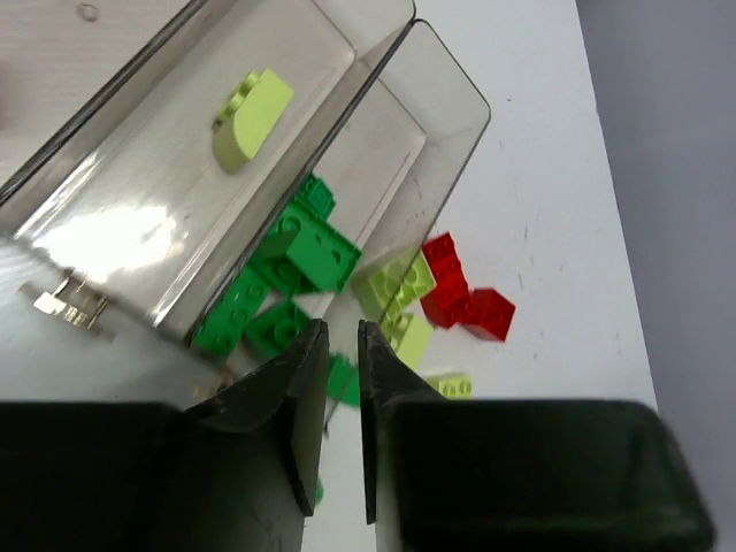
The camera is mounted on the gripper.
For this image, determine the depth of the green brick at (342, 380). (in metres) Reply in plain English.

Relative to the camera, the green brick at (342, 380) sits at a depth of 0.255 m.

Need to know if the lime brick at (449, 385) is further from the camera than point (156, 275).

Nope

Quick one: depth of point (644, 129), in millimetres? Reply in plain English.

From the viewpoint of this photo, point (644, 129) is 498 mm away.

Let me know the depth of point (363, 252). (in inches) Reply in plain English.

Point (363, 252) lies at roughly 11.9 in from the camera.

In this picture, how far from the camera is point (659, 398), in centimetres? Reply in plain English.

Looking through the camera, point (659, 398) is about 57.3 cm away.

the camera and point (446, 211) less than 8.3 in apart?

Nope

